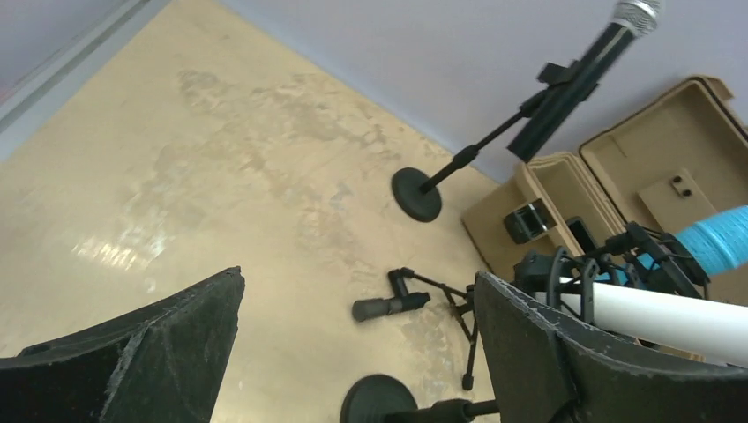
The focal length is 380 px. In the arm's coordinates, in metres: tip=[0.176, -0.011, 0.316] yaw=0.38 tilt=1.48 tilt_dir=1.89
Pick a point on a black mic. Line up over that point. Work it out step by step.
Black mic: at (375, 307)
Going straight down, the gripper lands at: (193, 397)
Offset right in the picture ≈ 0.187 m
Offset up in the picture ≈ 0.121 m
Picture right, in the arm's axes = (cos(yaw), sin(yaw)) = (cos(0.38), sin(0.38)) = (0.929, 0.371)
Picture up, in the arm's axes = (-sin(yaw), cos(yaw)) = (-0.371, 0.929)
Move = offset right × picture right + offset up × picture up = 0.187 × (0.929, 0.371) + 0.121 × (-0.371, 0.929) = (0.129, 0.182) m
Goal = tip + move = (0.176, -0.011) + (0.129, 0.182) = (0.305, 0.171) m
Distance to move = √(0.129² + 0.182²) = 0.223 m
Lined up before the move (within 0.02 m)? 0.223 ≥ 0.02, so no
